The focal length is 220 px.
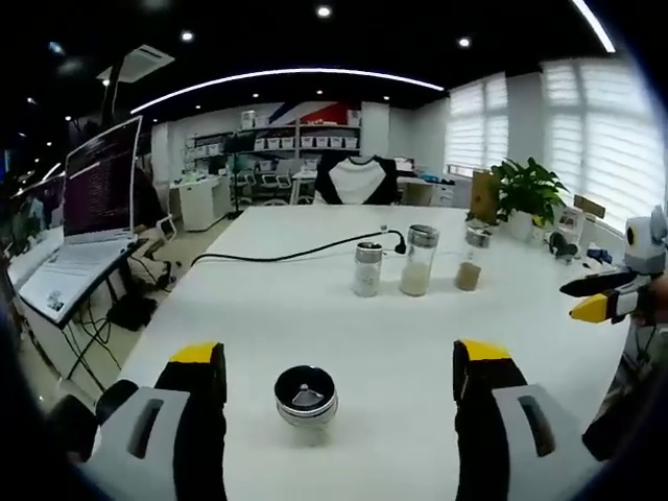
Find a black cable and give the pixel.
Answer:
(271, 258)

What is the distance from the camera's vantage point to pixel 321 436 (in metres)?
0.155

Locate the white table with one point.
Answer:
(313, 313)

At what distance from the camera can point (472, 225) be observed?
858 millimetres

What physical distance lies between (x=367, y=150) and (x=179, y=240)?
13.941 feet

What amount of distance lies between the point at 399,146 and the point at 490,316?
5.369 m

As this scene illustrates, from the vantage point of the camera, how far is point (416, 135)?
15.549ft

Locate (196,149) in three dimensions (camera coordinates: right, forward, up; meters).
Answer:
(-3.582, 4.172, 2.448)

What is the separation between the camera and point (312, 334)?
0.295 meters

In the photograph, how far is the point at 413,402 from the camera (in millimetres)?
191

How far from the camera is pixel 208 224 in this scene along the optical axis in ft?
9.767

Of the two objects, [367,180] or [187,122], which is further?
[187,122]

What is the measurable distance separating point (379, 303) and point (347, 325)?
0.080 meters

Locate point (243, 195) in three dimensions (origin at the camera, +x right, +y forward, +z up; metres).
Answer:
(-2.117, 4.340, 1.148)

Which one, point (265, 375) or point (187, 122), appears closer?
point (265, 375)

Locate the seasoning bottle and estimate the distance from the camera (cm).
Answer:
(305, 395), 12.3 cm

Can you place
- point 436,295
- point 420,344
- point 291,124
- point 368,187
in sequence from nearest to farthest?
1. point 420,344
2. point 436,295
3. point 368,187
4. point 291,124

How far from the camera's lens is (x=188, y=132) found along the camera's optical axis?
402.4cm

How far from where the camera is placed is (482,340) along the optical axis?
269mm

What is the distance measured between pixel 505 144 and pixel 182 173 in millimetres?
6779

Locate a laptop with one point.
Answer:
(99, 198)
